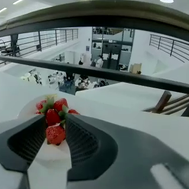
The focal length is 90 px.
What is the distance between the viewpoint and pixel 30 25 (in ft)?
0.718

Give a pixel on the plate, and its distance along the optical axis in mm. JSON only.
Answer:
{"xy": [29, 108], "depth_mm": 178}

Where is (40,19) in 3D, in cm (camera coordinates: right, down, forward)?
(-16.9, -26.3, 20.0)

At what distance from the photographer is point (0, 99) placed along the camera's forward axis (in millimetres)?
172

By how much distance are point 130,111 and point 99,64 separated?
7532 millimetres

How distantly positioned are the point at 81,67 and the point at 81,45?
7098mm

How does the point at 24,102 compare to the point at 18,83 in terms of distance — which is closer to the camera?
the point at 24,102

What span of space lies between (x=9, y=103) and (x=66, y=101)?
0.165 meters

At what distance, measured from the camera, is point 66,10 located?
0.617 feet

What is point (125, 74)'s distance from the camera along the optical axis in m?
0.334

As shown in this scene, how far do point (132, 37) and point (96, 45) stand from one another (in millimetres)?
2894

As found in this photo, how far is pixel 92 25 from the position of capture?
0.225m

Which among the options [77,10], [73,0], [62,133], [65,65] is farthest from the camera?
[73,0]

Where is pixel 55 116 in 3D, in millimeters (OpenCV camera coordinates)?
(-67, 44, 157)

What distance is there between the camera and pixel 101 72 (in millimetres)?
336

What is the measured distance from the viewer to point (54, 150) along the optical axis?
0.141 meters

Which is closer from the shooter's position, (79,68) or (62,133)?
(62,133)

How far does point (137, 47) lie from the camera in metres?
6.648
